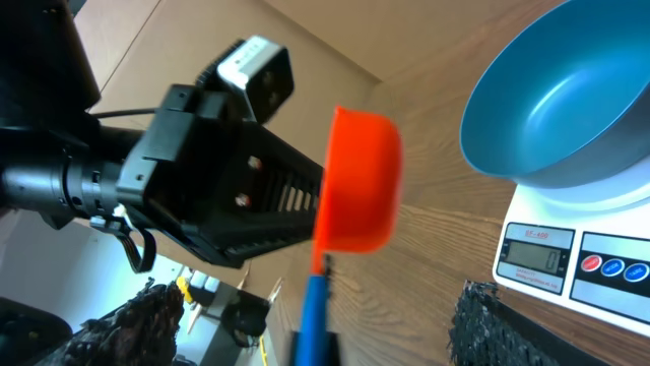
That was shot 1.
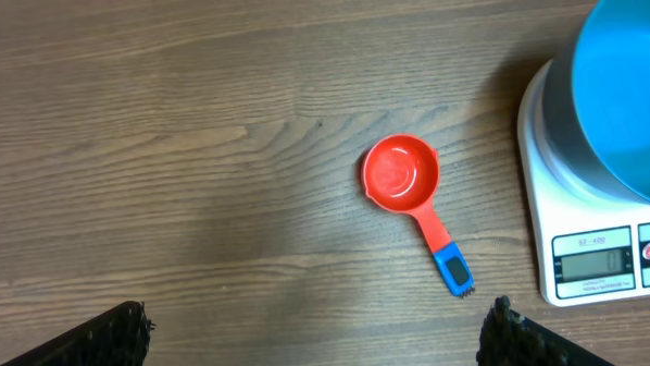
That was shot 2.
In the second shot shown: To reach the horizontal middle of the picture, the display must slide left.
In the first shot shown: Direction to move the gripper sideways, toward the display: right.
